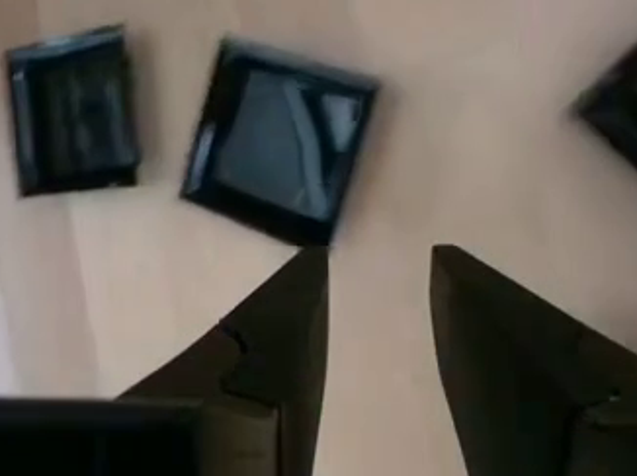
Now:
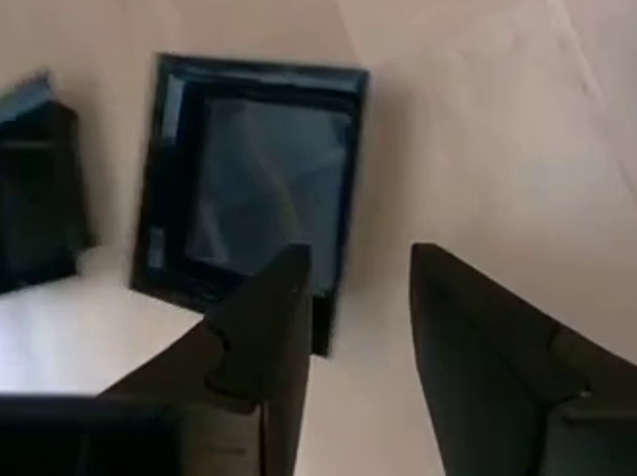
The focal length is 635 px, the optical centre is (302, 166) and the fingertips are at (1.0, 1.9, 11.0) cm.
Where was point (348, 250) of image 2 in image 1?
[348, 191]
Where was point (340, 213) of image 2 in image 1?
[350, 169]
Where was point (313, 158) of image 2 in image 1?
[333, 124]
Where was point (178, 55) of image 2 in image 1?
[236, 38]
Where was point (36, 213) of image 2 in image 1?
[94, 130]
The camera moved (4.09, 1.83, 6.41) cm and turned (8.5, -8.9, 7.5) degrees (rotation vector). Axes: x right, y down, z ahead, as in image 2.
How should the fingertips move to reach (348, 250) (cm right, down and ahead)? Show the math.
Same point in image 1: (348, 191)
Lens distortion: small
With the camera's turn undone = (348, 191) rotated by (-8.5, 8.9, -7.5) degrees = (460, 275)
Disparity in x = 460 - 348 = 112 px
Pixels from centre = 460 - 302 = 158 px
Depth = (focal length · move right - pixels from centre · move ahead) / disparity = (635 · 4.09 - 158 · 6.41) / 112 = (2597.15 - 1012.78) / 112 = 1584.37 / 112 = 14.1 cm
Right of the camera = (x - centre x) · depth / focal length = (348 - 302) · 14.1 / 635 = 1.0 cm
Down from the camera = (y - centre y) · depth / focal length = (250 - 166) · 14.1 / 635 = 1.9 cm
Offset = (right, down, depth) - fingertips = (1.0, 1.9, 14.1) - (1.0, 1.9, 11.0) = (0.0, 0.0, 3.1) cm
Between the fingers? no
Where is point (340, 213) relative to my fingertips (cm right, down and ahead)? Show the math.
Same point in image 1: (350, 169)
Lens distortion: small
With the camera's turn undone = (350, 169) rotated by (-8.5, 8.9, -7.5) degrees = (459, 252)
Disparity in x = 459 - 340 = 119 px
Pixels from centre = 459 - 302 = 157 px
Depth = (focal length · move right - pixels from centre · move ahead) / disparity = (635 · 4.09 - 157 · 6.41) / 119 = (2597.15 - 1006.37) / 119 = 1590.78 / 119 = 13.4 cm
Right of the camera = (x - centre x) · depth / focal length = (340 - 302) · 13.4 / 635 = 0.8 cm
Down from the camera = (y - centre y) · depth / focal length = (213 - 166) · 13.4 / 635 = 1.0 cm
Offset = (right, down, depth) - fingertips = (0.8, 1.0, 13.4) - (1.0, 1.9, 11.0) = (-0.2, -0.9, 2.4) cm
Between the fingers? no
